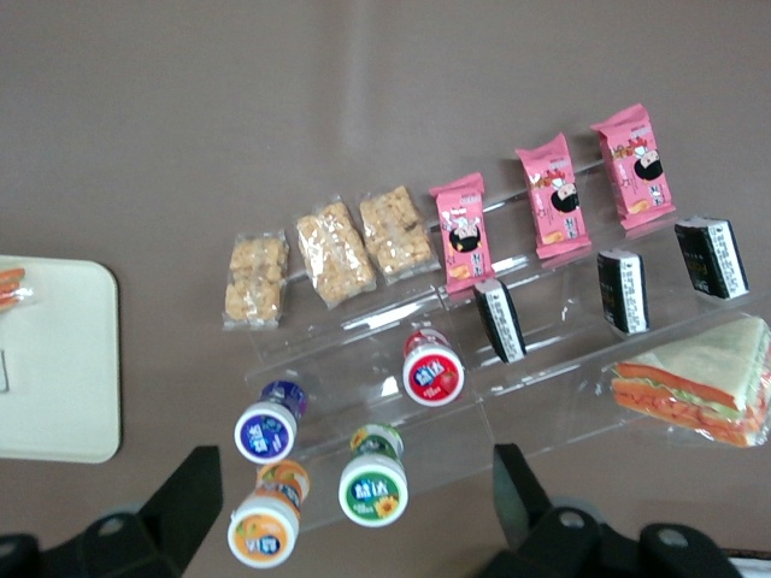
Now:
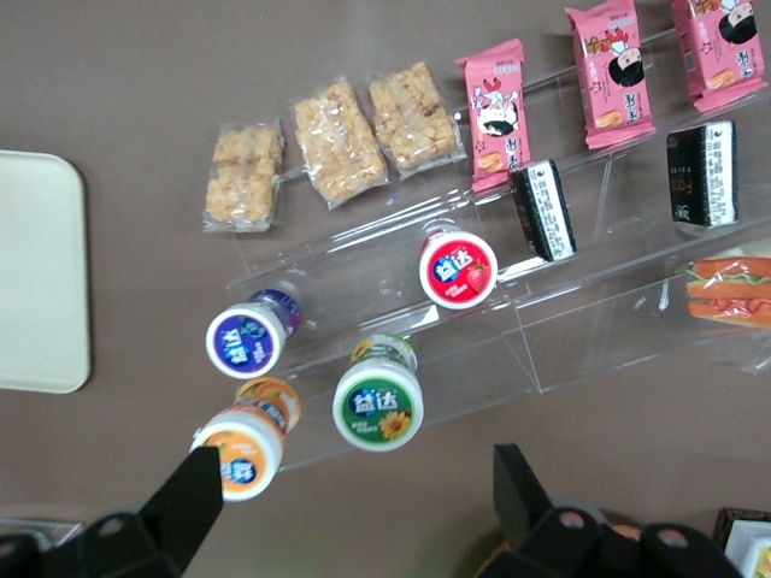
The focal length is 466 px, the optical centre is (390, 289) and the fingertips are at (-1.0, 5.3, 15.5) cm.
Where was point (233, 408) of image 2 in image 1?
[258, 493]
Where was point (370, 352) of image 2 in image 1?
[365, 443]
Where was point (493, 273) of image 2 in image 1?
[460, 378]
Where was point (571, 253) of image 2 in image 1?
[522, 356]
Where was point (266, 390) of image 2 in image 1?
[283, 473]
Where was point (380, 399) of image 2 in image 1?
[374, 488]
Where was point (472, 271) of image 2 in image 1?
[444, 377]
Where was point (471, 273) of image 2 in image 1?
[443, 379]
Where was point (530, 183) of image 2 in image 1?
[488, 304]
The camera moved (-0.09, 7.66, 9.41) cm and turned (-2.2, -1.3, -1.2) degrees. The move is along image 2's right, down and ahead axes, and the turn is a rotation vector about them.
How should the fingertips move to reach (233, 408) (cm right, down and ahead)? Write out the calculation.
Match in image 1: (258, 493)
Lens distortion: small
With the camera's turn undone = (258, 493) rotated by (2.2, 1.3, 1.2) degrees = (267, 468)
Disparity in y = 468 - 408 = 60 px
Pixels from centre = 468 - 289 = 179 px
Depth = (focal length * move down - pixels from centre * move ahead) / disparity = (466 * 7.66 - 179 * 9.41) / 60 = (3569.56 - 1684.39) / 60 = 1885.17 / 60 = 31.4 cm
Right of the camera = (x - centre x) * depth / focal length = (233 - 390) * 31.4 / 466 = -10.6 cm
Down from the camera = (y - centre y) * depth / focal length = (408 - 289) * 31.4 / 466 = 8.0 cm
From the fingertips = (right, down, depth) - fingertips = (-10.6, 8.0, 31.4) - (-1.0, 5.3, 15.5) = (-9.6, 2.7, 15.9) cm
Is that point where the fingertips would close? no
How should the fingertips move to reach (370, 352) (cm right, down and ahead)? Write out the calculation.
Match in image 1: (365, 443)
Lens distortion: small
With the camera's turn undone = (365, 443) rotated by (2.2, 1.3, 1.2) degrees = (373, 423)
Disparity in y = 423 - 352 = 71 px
Pixels from centre = 423 - 289 = 134 px
Depth = (focal length * move down - pixels from centre * move ahead) / disparity = (466 * 7.66 - 134 * 9.41) / 71 = (3569.56 - 1260.94) / 71 = 2308.62 / 71 = 32.5 cm
Right of the camera = (x - centre x) * depth / focal length = (370 - 390) * 32.5 / 466 = -1.4 cm
Down from the camera = (y - centre y) * depth / focal length = (352 - 289) * 32.5 / 466 = 4.4 cm
From the fingertips = (right, down, depth) - fingertips = (-1.4, 4.4, 32.5) - (-1.0, 5.3, 15.5) = (-0.4, -0.9, 17.0) cm
Is that point where the fingertips would close? no
